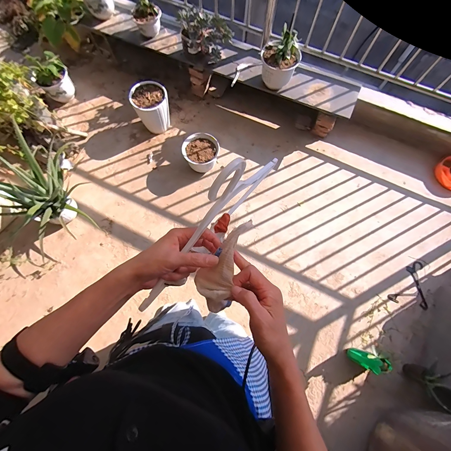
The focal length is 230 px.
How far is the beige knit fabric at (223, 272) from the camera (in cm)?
34.6
